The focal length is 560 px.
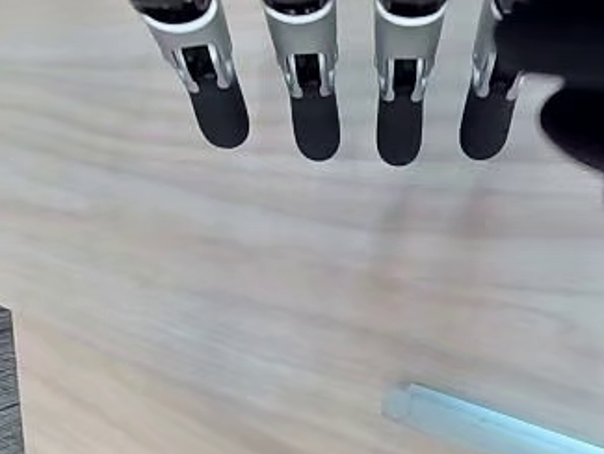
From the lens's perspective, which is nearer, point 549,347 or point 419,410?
point 549,347

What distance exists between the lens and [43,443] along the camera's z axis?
654 millimetres

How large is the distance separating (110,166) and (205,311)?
0.339 ft

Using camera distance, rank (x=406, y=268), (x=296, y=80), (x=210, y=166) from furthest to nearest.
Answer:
1. (x=210, y=166)
2. (x=406, y=268)
3. (x=296, y=80)

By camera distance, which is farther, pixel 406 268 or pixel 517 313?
pixel 406 268

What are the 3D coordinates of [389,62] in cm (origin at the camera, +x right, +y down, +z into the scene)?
(2.3, -4.2, 14.7)

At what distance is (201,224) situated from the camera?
297mm

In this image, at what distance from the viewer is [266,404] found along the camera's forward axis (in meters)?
0.284

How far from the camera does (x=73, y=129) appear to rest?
13.99 inches

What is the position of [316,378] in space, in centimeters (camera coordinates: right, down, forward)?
(0.7, 7.0, 25.8)

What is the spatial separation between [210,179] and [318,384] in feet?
0.372

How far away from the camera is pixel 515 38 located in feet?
0.228

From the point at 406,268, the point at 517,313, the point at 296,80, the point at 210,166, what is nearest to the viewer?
the point at 296,80

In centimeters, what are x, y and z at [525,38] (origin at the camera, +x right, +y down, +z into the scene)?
(2.8, -2.4, 7.0)

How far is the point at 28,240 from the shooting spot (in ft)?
1.293

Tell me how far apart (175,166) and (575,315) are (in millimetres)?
211

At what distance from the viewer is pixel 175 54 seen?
0.467 feet

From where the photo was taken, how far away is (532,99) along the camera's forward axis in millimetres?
182

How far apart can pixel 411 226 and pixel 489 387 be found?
68 millimetres

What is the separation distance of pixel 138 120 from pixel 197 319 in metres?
0.110

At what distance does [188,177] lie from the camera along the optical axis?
30.0cm

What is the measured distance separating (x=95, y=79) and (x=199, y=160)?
0.284 ft
